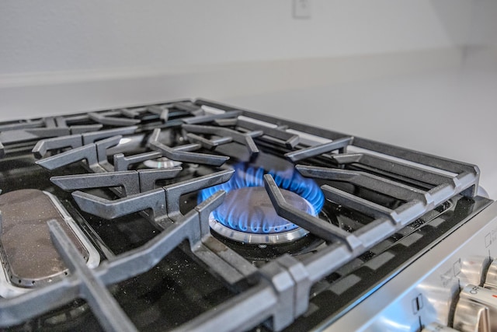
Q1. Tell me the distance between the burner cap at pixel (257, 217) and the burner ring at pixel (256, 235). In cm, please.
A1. Approx. 2.5 centimeters

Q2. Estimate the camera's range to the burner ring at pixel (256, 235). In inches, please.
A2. Approx. 22.9 inches

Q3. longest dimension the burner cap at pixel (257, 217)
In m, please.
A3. Approx. 0.097 meters

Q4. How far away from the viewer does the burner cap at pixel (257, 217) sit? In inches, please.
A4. Approx. 23.6 inches

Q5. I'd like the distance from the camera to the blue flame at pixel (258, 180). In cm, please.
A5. Approx. 71.9 centimeters

